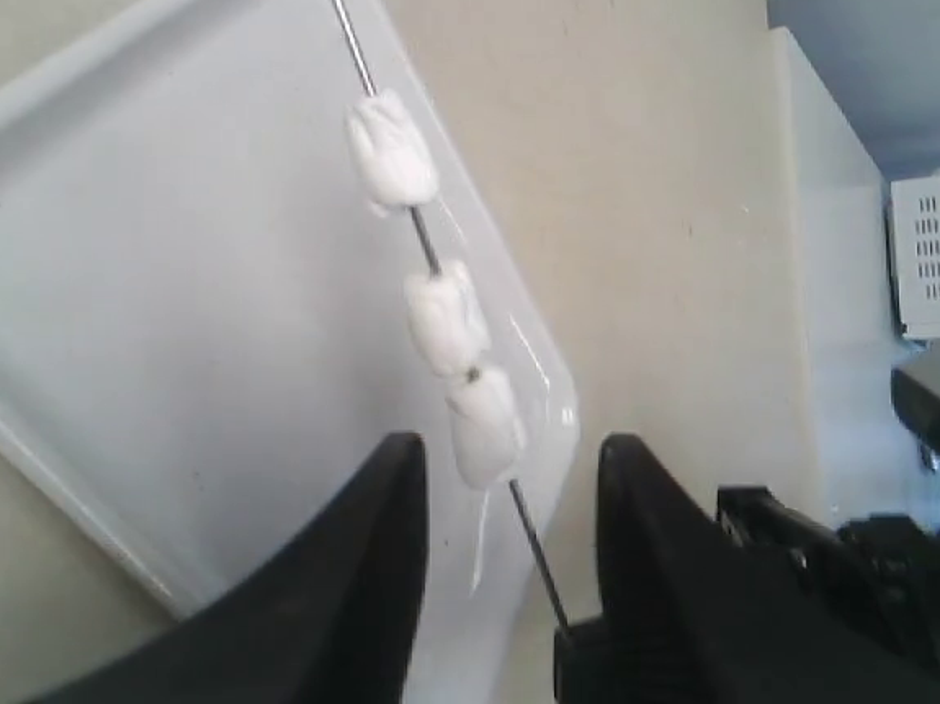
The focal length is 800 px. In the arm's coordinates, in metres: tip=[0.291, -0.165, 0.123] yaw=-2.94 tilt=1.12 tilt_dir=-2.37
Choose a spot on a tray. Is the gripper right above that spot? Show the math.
Tray: at (169, 249)
Going straight down, the gripper lands at: (26, 459)
Gap right in the image ≈ 0.033 m
Gap up in the image ≈ 0.053 m
Image right, in the arm's axes = (cos(yaw), sin(yaw)) = (cos(-2.94), sin(-2.94)) = (-0.980, -0.200)
Image up, in the arm's axes = (-sin(yaw), cos(yaw)) = (0.200, -0.980)
Move = gap right · image right + gap up · image up = 0.033 · (-0.980, -0.200) + 0.053 · (0.200, -0.980) = (-0.022, -0.059) m
New position = tip + move = (0.291, -0.165) + (-0.022, -0.059) = (0.269, -0.224) m
Distance to move = √((-0.022)² + (-0.059)²) = 0.063 m
Lined up (within 0.02 m)? 0.063 ≥ 0.02, so no
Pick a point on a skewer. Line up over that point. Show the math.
Skewer: at (339, 2)
Going straight down, the gripper lands at: (26, 459)
Gap right in the image ≈ 0.091 m
Gap up in the image ≈ 0.149 m
Image right, in the arm's axes = (cos(yaw), sin(yaw)) = (cos(-2.94), sin(-2.94)) = (-0.980, -0.200)
Image up, in the arm's axes = (-sin(yaw), cos(yaw)) = (0.200, -0.980)
Move = gap right · image right + gap up · image up = 0.091 · (-0.980, -0.200) + 0.149 · (0.200, -0.980) = (-0.059, -0.164) m
New position = tip + move = (0.291, -0.165) + (-0.059, -0.164) = (0.232, -0.329) m
Distance to move = √((-0.059)² + (-0.164)²) = 0.174 m
Lined up before moving (within 0.02 m)? 0.174 ≥ 0.02, so no
